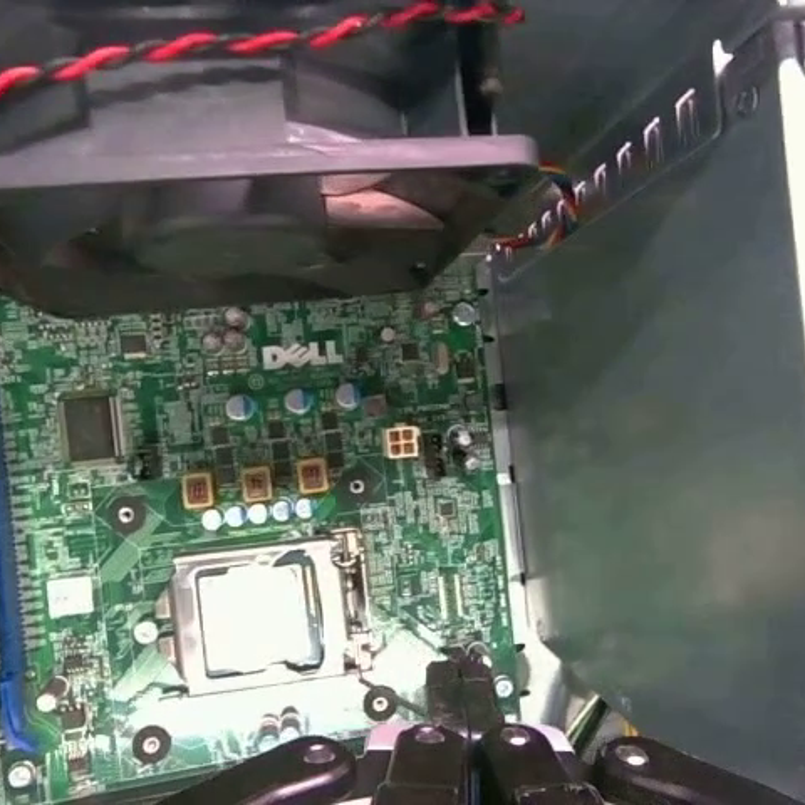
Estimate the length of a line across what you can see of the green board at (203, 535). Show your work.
Actual size ≈ 15.9 cm
Endpoints: (17, 547), (499, 516)
Size in the image = √((499 − 17)² + (547 − 516)²) = 483 px
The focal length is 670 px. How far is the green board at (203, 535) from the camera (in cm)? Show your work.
Depth = focal length × actual size / size in the image = 670 × 15.9 / 483 = 22.1 cm
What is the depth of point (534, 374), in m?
0.215
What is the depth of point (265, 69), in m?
0.083
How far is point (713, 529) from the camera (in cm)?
12.7
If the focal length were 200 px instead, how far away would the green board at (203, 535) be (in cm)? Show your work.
Depth = focal length × actual size / size in the image = 200 × 15.9 / 483 = 6.6 cm
